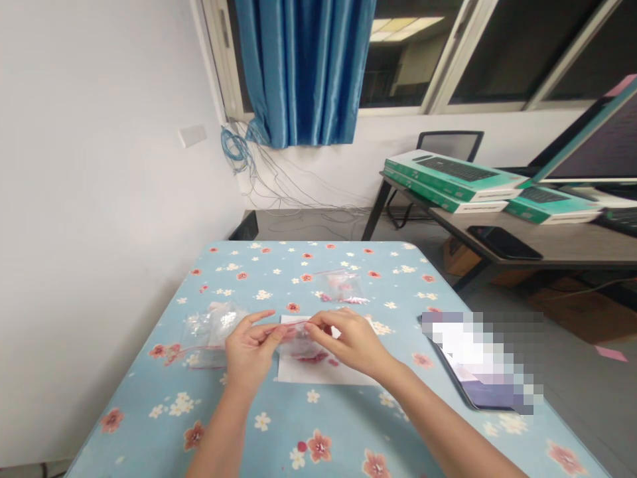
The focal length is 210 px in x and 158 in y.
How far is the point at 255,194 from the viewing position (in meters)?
1.918

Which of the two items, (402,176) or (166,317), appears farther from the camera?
(402,176)

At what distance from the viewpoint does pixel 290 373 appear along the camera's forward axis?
0.316m

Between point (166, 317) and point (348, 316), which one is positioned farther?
point (166, 317)

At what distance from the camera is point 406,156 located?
1.009m

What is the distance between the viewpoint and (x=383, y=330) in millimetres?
402

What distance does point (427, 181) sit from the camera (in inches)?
32.89

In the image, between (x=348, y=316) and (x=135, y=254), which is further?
(x=135, y=254)

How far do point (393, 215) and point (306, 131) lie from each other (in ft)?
4.023

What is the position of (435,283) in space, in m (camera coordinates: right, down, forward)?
(0.253, 0.132, 0.525)

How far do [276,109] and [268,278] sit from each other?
1.607 metres

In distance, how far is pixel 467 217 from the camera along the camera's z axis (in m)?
0.705

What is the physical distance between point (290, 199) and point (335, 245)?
160.1 centimetres

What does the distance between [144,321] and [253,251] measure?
37.2 centimetres

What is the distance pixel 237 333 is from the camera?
262 mm

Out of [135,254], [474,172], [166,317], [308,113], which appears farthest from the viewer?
[308,113]

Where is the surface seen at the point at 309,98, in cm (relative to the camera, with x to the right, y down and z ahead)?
(-6.6, -119.6, 137.7)

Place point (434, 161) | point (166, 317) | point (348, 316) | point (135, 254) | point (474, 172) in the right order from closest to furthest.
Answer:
1. point (348, 316)
2. point (166, 317)
3. point (135, 254)
4. point (474, 172)
5. point (434, 161)

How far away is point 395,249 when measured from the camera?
61.8 cm

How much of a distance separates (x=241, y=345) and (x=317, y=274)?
0.280 meters

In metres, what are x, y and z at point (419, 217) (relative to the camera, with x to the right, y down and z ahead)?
(0.745, -0.215, 1.795)

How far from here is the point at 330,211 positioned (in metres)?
2.214

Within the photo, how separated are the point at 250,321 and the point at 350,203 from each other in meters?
2.107
